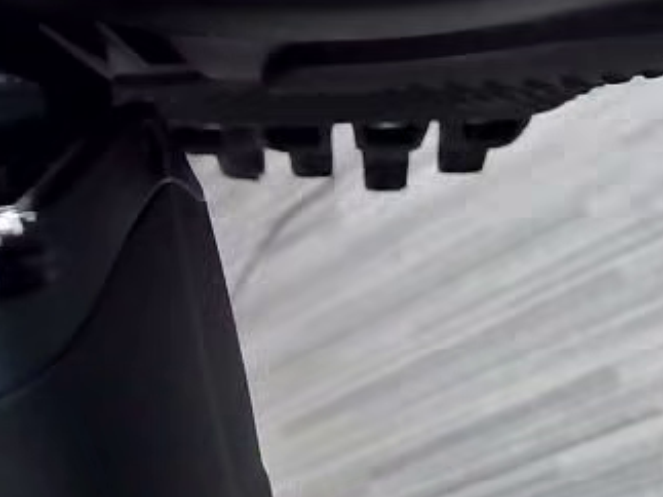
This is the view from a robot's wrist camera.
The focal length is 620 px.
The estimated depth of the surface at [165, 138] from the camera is 7.4 cm.
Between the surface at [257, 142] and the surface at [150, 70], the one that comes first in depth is the surface at [150, 70].
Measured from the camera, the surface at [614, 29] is 6.6 cm away.
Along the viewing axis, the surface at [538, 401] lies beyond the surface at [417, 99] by 69.2 cm.
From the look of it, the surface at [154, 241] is 7.2 cm from the camera.
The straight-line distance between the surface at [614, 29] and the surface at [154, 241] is 5.5 cm.
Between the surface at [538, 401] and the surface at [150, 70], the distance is 77.5 cm.
